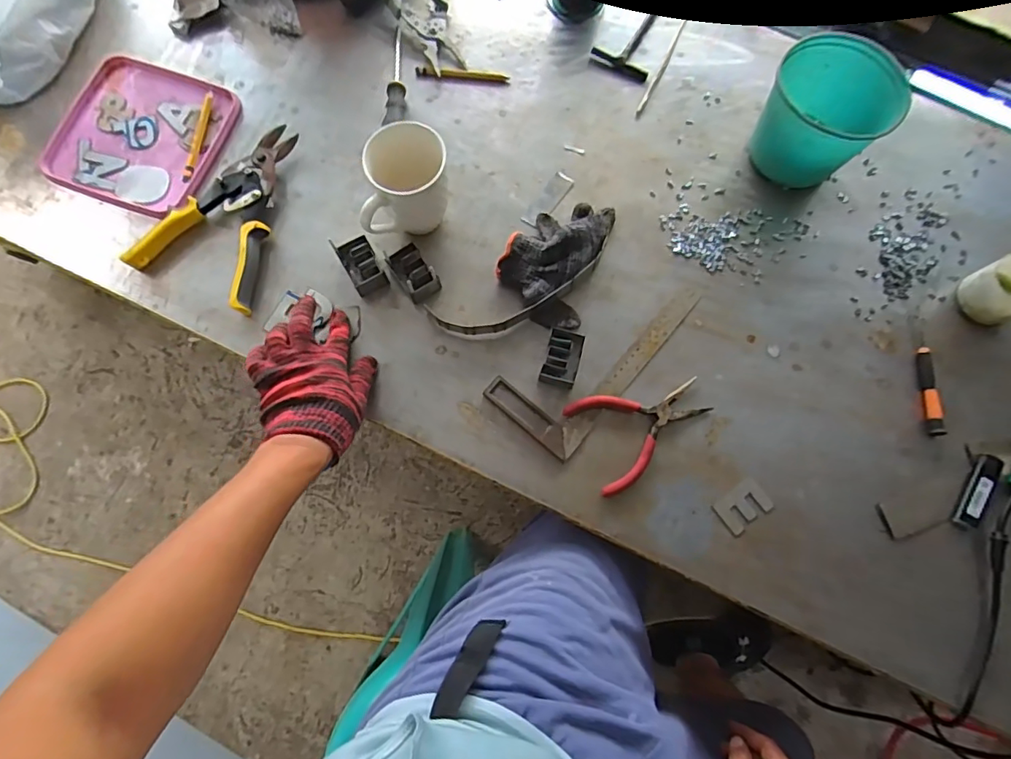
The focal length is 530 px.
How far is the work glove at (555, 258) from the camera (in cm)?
59.3
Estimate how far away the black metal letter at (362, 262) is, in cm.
58.9
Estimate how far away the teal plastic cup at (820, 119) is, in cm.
59.2
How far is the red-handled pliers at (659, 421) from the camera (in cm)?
55.4
